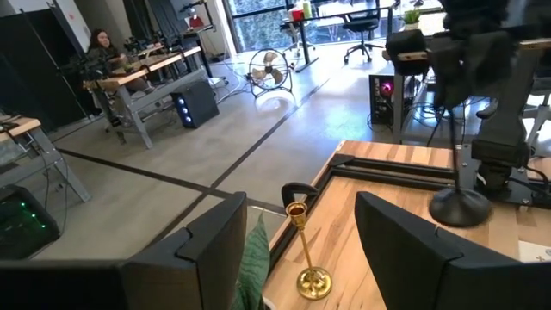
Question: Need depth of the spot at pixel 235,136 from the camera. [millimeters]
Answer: 3289 millimeters

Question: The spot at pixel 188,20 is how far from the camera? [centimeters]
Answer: 444.3 centimeters

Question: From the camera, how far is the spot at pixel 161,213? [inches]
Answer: 91.3 inches

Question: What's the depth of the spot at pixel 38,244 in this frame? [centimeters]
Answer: 223.7 centimeters

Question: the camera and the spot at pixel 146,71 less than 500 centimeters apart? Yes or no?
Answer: yes

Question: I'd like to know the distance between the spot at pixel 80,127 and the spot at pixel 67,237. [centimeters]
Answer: 339.7 centimeters

